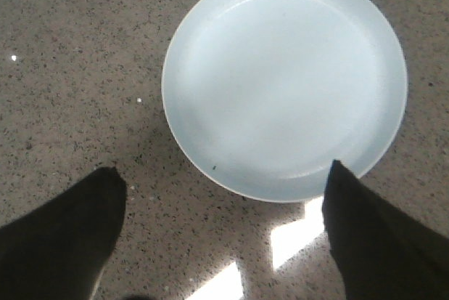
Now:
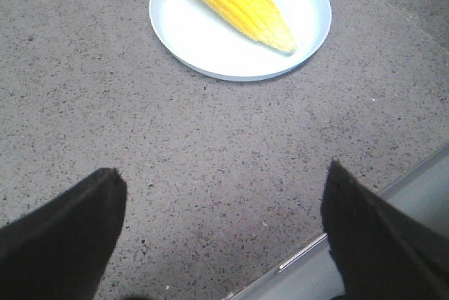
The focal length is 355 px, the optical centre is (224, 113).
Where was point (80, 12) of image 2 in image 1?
[78, 97]
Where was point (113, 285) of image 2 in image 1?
out of view
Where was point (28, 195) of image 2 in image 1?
out of view
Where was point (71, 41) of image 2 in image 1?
[77, 146]
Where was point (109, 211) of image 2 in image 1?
on the gripper
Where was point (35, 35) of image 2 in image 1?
[33, 142]
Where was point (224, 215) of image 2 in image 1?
out of view
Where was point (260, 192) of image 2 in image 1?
out of view
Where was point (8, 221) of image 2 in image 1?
out of view
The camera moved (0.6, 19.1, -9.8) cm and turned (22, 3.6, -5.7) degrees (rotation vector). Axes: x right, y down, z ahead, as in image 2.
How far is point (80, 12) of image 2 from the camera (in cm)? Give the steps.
Same point in image 1: (78, 97)
Lens distortion: small
With the camera's turn undone = (78, 97) rotated by (-22, -3.6, 5.7) degrees = (38, 222)
Parallax in y = 222 − 12 = 210 px
Pixels from centre = 222 − 113 = 109 px
Depth = (focal length × move down − pixels from centre × move ahead) ÷ parallax = (355 × 19.1 − 109 × (-9.8)) ÷ 210 = (6780.5 − (-1068.2)) ÷ 210 = 7848.7 ÷ 210 = 37.4 cm
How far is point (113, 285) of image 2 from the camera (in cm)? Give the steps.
Same point in image 1: out of view, so can't triangulate
Depth ≈ 24.1 cm
